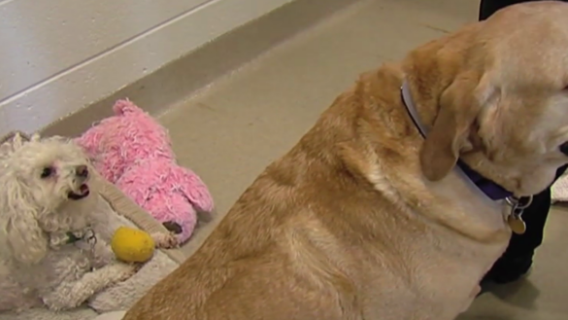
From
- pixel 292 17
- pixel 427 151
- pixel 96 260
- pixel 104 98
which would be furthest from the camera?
pixel 292 17

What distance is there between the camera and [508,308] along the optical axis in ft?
6.96

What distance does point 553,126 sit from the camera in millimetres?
1311

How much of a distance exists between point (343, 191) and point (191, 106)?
1686 mm

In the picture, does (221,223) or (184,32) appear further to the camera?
(184,32)

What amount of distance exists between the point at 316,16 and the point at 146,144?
1.18 metres

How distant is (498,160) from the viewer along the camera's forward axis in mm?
1364

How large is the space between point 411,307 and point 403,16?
7.42ft

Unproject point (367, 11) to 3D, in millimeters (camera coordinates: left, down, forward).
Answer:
(-354, -629, 3565)

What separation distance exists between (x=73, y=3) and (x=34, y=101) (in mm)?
317

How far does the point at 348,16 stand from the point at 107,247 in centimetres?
176

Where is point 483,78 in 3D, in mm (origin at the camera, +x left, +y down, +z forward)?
(-306, -125, 1286)

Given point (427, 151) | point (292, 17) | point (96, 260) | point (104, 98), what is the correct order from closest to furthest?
point (427, 151)
point (96, 260)
point (104, 98)
point (292, 17)

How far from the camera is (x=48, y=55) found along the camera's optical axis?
8.38ft

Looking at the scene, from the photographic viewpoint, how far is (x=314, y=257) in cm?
138

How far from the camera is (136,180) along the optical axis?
2458mm

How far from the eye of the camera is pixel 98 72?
8.96ft

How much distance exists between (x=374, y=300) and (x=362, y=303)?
0.02m

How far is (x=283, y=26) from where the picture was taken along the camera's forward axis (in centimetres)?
333

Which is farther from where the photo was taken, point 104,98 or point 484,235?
point 104,98

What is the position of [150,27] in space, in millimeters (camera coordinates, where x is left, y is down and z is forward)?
(442, -440, 2833)

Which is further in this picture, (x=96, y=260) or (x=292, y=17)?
(x=292, y=17)

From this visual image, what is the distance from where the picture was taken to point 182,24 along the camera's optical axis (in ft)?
9.64
